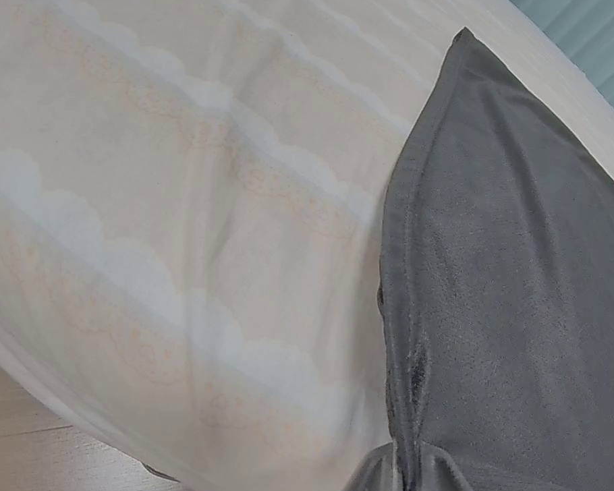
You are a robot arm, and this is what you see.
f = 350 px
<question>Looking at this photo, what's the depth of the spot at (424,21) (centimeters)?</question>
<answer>I'd say 32.1 cm.</answer>
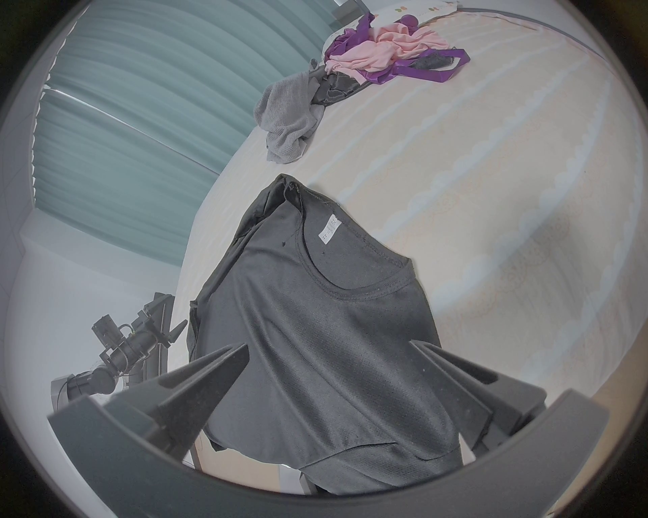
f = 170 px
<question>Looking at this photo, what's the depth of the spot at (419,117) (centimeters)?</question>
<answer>I'd say 16.4 cm.</answer>
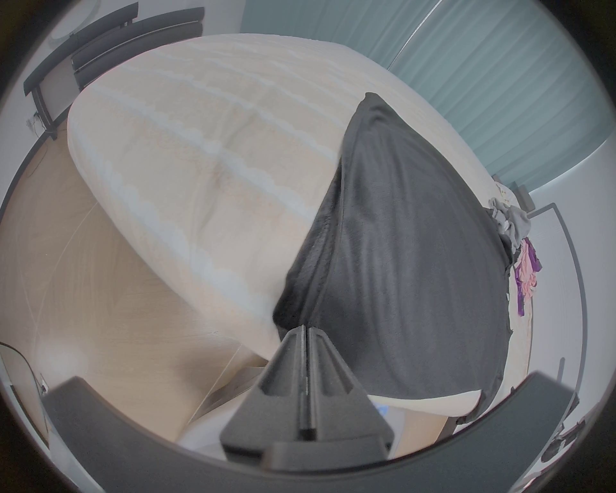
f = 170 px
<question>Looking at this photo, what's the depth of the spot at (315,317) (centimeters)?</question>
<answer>I'd say 11.1 cm.</answer>
